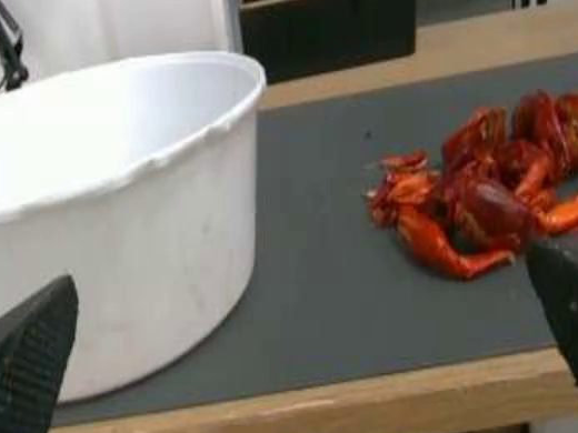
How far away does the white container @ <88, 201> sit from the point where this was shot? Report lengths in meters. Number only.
0.24
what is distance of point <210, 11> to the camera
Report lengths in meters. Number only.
0.86
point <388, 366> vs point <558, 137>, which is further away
point <558, 137>
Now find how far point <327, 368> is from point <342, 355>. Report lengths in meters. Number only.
0.01
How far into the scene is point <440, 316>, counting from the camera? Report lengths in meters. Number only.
0.30
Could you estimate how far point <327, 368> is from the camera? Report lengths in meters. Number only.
0.28
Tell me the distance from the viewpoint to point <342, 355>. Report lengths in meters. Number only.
0.28
